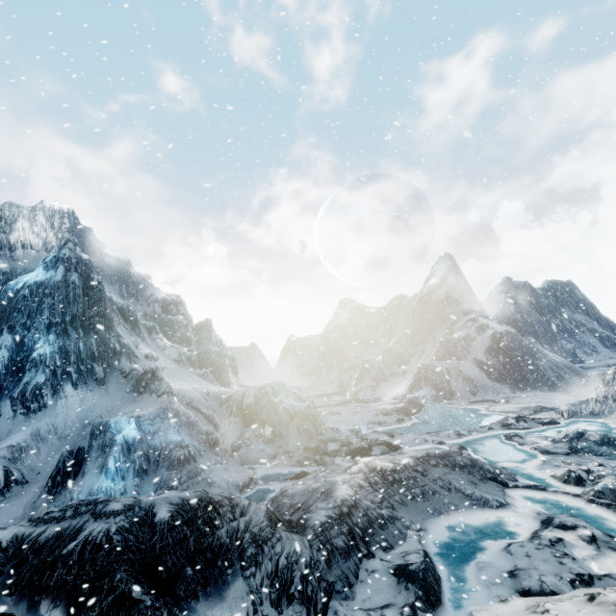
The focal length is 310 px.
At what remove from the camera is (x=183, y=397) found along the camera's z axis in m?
24.5

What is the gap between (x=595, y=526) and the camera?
1123cm

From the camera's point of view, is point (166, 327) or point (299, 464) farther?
point (166, 327)

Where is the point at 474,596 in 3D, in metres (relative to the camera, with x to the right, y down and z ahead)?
(4.49, 7.76, 8.29)

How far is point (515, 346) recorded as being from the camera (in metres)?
51.8

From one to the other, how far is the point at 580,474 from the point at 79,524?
19994 millimetres

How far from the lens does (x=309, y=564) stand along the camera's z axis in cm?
866

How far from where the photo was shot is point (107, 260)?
4238 cm

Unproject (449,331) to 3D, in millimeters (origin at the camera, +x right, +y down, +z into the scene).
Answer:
(29987, 5015, 65500)

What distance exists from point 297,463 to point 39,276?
25.2m

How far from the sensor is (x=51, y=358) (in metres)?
21.8

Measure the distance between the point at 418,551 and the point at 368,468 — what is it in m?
4.66

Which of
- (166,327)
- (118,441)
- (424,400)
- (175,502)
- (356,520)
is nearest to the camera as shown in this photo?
(175,502)

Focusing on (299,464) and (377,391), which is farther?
(377,391)

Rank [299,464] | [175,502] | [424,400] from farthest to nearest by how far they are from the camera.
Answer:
[424,400], [299,464], [175,502]

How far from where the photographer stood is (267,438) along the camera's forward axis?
23781mm

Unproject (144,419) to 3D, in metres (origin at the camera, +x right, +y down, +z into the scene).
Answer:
(-9.37, 6.38, 17.69)

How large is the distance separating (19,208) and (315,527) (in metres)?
45.1

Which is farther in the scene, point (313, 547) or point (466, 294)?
point (466, 294)

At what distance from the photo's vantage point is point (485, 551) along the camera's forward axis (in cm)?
1000

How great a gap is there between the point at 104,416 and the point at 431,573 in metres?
21.0

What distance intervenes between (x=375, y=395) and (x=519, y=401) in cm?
2287

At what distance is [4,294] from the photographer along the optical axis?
971 inches
